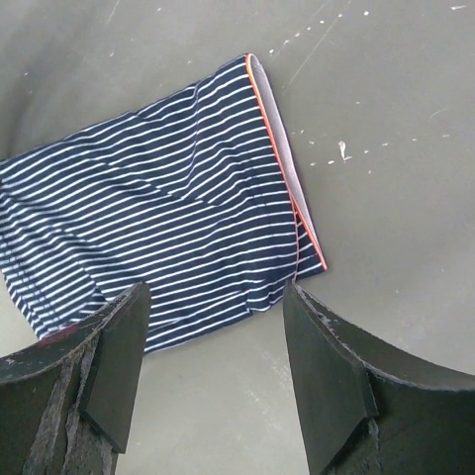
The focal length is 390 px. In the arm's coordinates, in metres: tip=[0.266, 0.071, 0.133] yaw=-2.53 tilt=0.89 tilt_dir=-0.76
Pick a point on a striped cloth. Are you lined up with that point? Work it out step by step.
Striped cloth: pixel (167, 195)
Where the gripper would land if it went straight down: (256, 271)
Error right in the image: about -0.064 m
Error up in the image: about 0.052 m
Image right, in the arm's axes = (cos(yaw), sin(yaw)) = (cos(-2.53), sin(-2.53)) = (-0.819, -0.574)
Image up, in the arm's axes = (-sin(yaw), cos(yaw)) = (0.574, -0.819)
Move = error right * image right + error up * image up = -0.064 * (-0.819, -0.574) + 0.052 * (0.574, -0.819) = (0.082, -0.006) m
Target = tip + move = (0.266, 0.071) + (0.082, -0.006) = (0.348, 0.065) m
Distance to move = sqrt(0.082^2 + (-0.006)^2) = 0.082 m
Lined up (within 0.02 m)? 0.082 >= 0.02, so no
